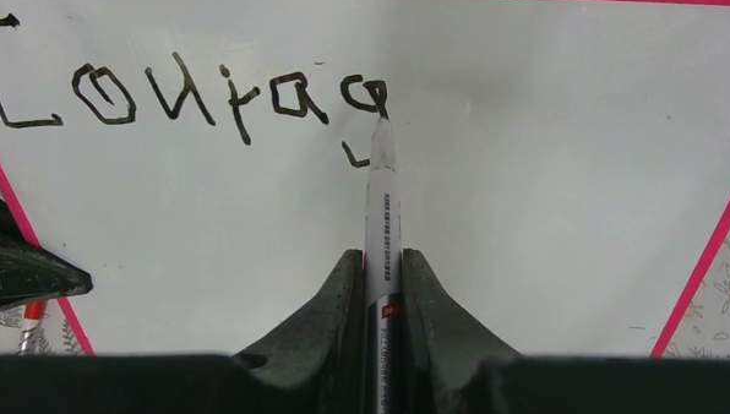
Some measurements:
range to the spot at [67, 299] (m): 0.311
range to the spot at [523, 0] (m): 0.189
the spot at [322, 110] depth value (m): 0.223
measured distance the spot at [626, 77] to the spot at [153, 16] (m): 0.186
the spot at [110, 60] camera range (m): 0.218
